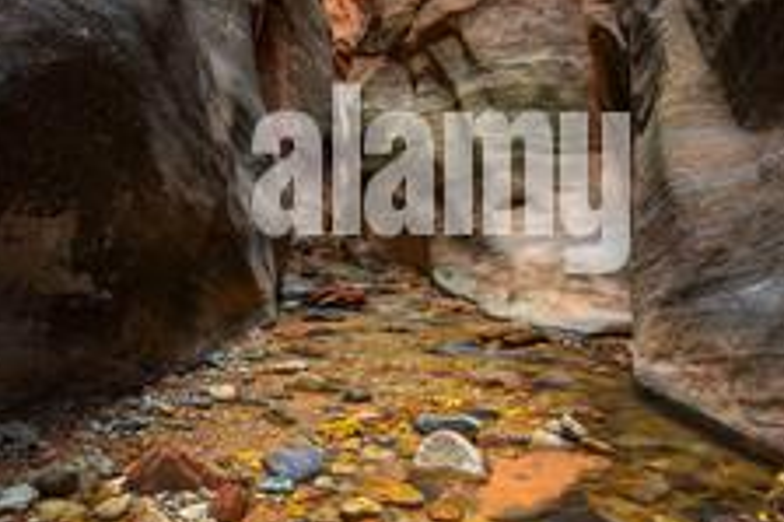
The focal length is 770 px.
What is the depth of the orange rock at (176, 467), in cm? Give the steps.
Edge pixels: (127, 482), (223, 476)
Physical size ≈ 38.3 cm
Apparent size = √((223 - 127)² + (482 - 476)²) = 96 px
Depth = focal length · physical size / apparent size = 770 · 38.3 / 96 = 307.2 cm
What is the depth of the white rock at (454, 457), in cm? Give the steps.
Edge pixels: (413, 457), (487, 468)
Physical size ≈ 35.0 cm
Apparent size = √((487 - 413)² + (468 - 457)²) = 75 px
Depth = focal length · physical size / apparent size = 770 · 35.0 / 75 = 359.3 cm
